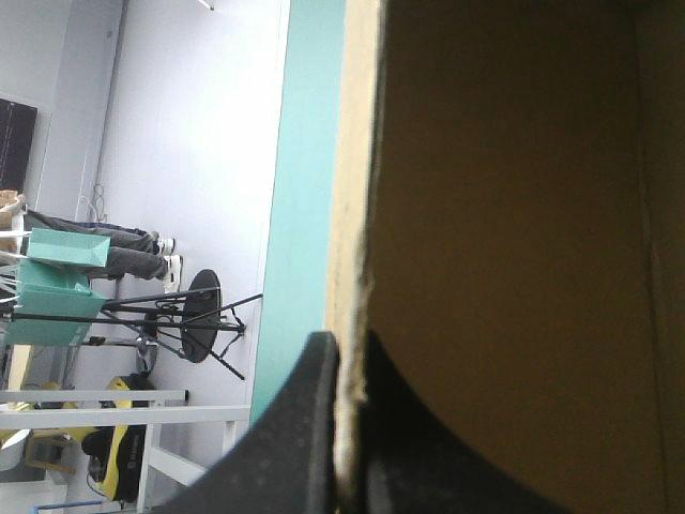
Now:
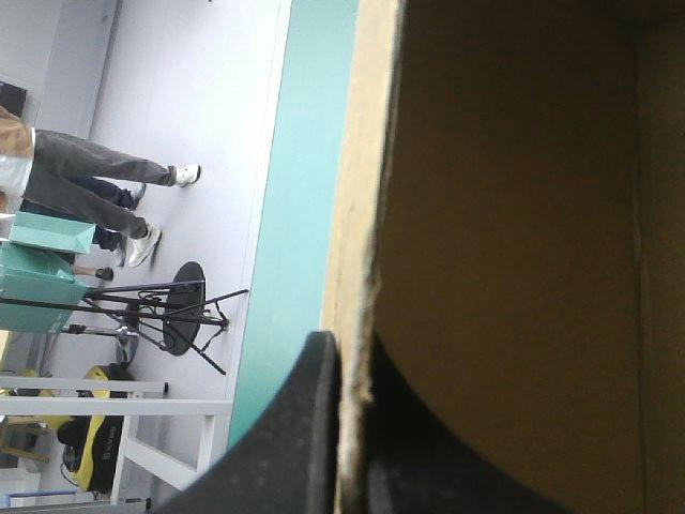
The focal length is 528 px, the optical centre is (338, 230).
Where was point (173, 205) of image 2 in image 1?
[186, 214]
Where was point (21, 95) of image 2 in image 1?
[32, 114]
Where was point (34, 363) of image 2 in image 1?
[57, 376]
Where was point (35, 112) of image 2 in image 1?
[46, 130]
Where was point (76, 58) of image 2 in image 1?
[84, 73]
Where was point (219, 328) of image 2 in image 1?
[237, 333]
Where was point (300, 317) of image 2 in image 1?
[311, 319]
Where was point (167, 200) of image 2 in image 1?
[179, 209]
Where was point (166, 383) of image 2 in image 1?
[186, 391]
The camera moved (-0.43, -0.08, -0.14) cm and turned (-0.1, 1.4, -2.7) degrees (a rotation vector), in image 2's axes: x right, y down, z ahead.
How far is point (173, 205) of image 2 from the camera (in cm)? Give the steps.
Same point in image 1: (186, 214)
Lens distortion: small
Corrected for the turn = (186, 214) rotated by (0.1, -1.4, 2.7) degrees = (173, 205)
Shift in x = 173 − 173 = 0 px, too small to triangulate
Depth ≈ 338.6 cm
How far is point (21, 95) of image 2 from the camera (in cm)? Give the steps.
Same point in image 1: (32, 114)
Lens distortion: small
Corrected for the turn = (32, 114) rotated by (0.1, -1.4, 2.7) degrees = (20, 97)
Shift in y = 97 − 95 = 2 px, too small to triangulate
Depth ≈ 433.0 cm
